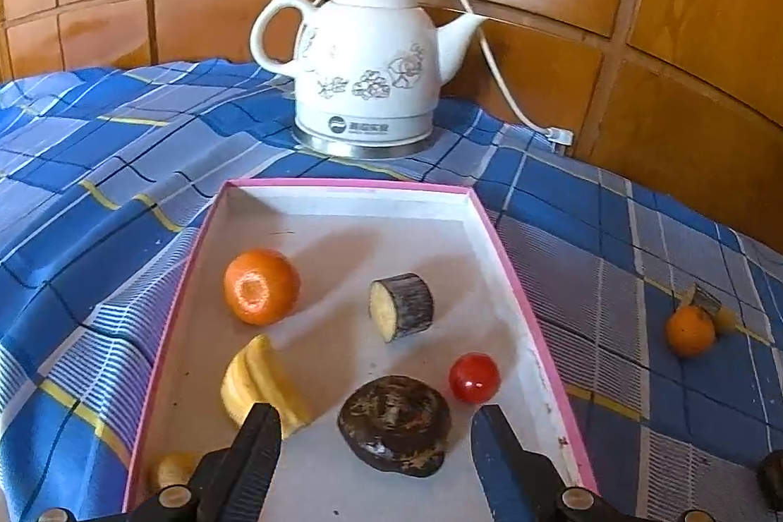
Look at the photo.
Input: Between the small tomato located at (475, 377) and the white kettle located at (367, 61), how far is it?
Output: Straight line: 29.2 centimeters.
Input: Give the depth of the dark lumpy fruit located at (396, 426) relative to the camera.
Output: Close to 17.2 centimeters.
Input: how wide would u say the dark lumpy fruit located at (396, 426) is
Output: The dark lumpy fruit located at (396, 426): about 4.8 centimeters.
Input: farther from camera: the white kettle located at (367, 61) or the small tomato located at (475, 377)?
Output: Probably the white kettle.
